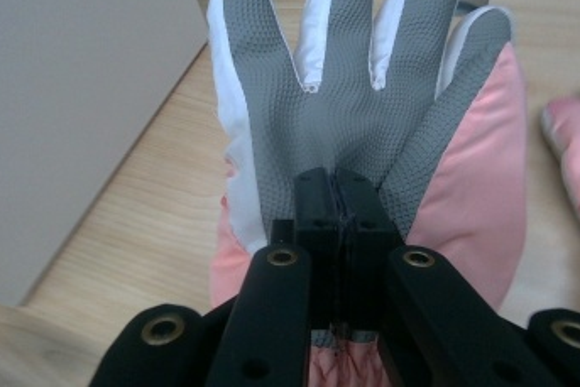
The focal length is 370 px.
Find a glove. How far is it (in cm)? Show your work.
Pixel: (391, 103)
Endpoints: (230, 143), (525, 143)
Size in the image = 525 - 230 = 295 px
Real size ≈ 10.4 cm
Depth = focal length × real size / size in the image = 370 × 10.4 / 295 = 13.0 cm
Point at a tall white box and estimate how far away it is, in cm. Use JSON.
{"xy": [65, 54], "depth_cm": 22.7}
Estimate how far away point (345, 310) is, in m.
0.086
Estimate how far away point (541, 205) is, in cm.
22.5
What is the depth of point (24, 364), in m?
0.219
